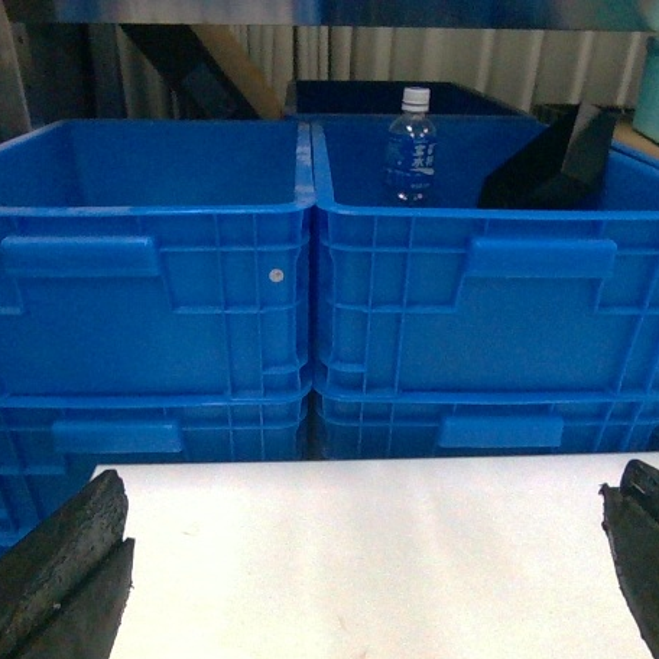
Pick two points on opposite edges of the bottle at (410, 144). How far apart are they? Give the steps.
True size ≈ 5.4 cm
Edges: (387, 143), (433, 146)
Size in the image = √((433 − 387)² + (146 − 143)²) = 46 px
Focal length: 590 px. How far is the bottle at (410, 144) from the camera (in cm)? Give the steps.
Depth = focal length × true size ÷ size in the image = 590 × 5.4 ÷ 46 = 69.3 cm
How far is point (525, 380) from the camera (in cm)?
47.8
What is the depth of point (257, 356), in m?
0.447
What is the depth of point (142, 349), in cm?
44.1
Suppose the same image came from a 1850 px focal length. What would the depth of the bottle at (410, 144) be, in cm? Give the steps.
Depth = focal length × true size ÷ size in the image = 1850 × 5.4 ÷ 46 = 217.2 cm
